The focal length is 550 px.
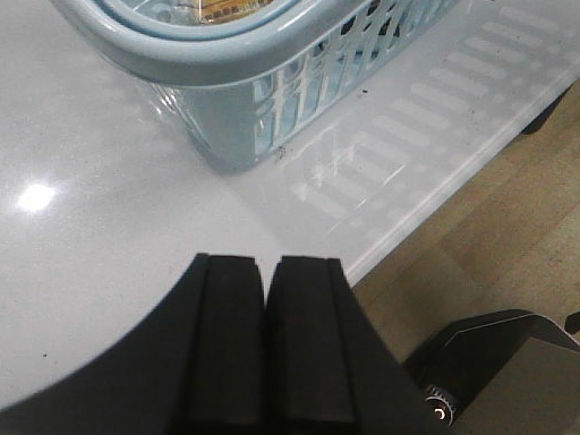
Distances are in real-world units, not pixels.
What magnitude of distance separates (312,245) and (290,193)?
0.126ft

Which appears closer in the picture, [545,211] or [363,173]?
[363,173]

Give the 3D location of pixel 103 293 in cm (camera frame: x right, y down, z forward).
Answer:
(-11.8, 4.8, 35.3)

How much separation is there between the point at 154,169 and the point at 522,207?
963mm

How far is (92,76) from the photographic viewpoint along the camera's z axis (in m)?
0.403

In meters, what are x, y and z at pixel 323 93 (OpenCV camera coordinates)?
(0.021, -0.079, 0.349)

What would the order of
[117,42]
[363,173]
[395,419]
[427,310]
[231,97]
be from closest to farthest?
1. [395,419]
2. [117,42]
3. [231,97]
4. [363,173]
5. [427,310]

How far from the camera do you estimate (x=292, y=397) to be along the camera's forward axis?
7.6 cm

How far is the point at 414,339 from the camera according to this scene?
1.079 metres

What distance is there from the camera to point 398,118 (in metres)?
0.389

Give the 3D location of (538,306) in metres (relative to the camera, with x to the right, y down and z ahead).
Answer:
(0.470, 0.166, 1.097)

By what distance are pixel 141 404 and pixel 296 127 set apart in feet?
1.010

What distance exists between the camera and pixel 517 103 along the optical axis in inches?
15.42

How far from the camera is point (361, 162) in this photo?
37.9cm

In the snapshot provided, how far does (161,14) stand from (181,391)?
0.390 m

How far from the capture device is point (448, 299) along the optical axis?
110.3 cm

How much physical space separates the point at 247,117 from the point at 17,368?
0.680 feet

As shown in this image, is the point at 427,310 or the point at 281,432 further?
the point at 427,310

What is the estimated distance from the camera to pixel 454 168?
1.239 ft

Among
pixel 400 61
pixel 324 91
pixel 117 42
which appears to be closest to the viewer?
pixel 117 42

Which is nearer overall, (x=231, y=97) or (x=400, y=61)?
(x=231, y=97)

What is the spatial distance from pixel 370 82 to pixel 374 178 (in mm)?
75

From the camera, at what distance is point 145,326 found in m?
0.088
